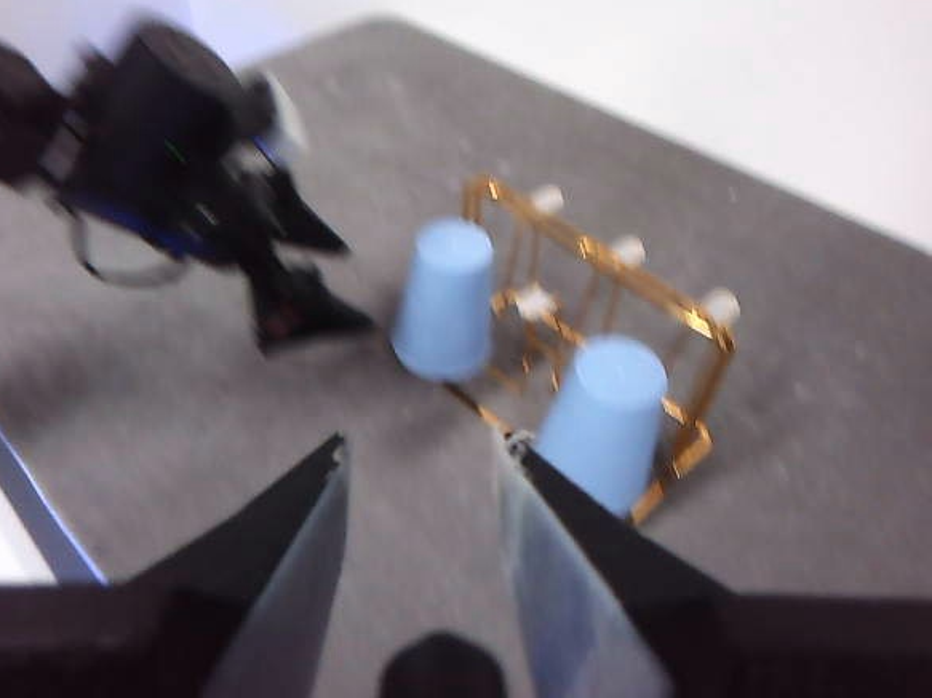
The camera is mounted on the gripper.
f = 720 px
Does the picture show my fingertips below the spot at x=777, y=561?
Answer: No.
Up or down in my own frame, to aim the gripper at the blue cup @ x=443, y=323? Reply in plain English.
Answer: Move the gripper down.
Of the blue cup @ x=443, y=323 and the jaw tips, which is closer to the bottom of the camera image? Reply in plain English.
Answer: The jaw tips are nearer the bottom of the camera image than the blue cup @ x=443, y=323.
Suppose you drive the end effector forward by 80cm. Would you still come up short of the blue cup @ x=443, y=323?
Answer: no
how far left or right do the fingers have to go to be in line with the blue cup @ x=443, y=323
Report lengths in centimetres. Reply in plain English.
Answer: It comes to 0.8cm to the right.
